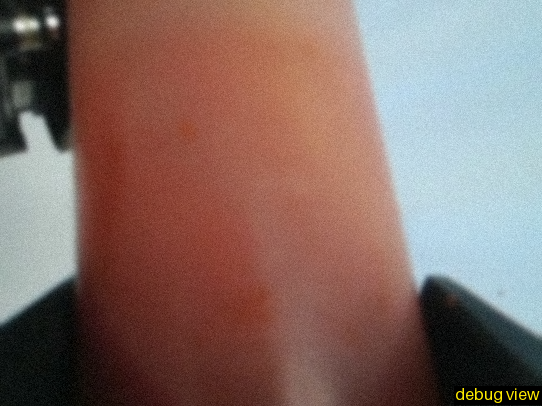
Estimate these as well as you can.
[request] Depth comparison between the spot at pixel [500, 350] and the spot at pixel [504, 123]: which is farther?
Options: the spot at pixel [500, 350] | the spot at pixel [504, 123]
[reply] the spot at pixel [504, 123]
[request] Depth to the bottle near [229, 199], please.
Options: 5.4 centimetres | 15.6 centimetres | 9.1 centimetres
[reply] 9.1 centimetres
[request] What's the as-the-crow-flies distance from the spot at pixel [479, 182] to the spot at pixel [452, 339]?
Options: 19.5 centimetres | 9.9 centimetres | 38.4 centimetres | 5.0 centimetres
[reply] 38.4 centimetres
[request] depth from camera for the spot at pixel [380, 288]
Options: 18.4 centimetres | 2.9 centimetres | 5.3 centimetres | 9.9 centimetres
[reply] 9.9 centimetres
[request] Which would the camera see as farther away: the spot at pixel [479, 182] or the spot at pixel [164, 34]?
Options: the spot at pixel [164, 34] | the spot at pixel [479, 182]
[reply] the spot at pixel [479, 182]
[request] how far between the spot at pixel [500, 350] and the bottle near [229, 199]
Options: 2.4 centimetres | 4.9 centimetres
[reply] 4.9 centimetres
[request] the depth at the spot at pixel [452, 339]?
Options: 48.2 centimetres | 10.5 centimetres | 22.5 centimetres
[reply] 10.5 centimetres
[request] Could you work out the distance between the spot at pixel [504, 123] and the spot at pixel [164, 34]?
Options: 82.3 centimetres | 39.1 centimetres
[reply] 39.1 centimetres
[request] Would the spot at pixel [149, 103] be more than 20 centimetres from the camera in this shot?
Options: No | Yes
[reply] No
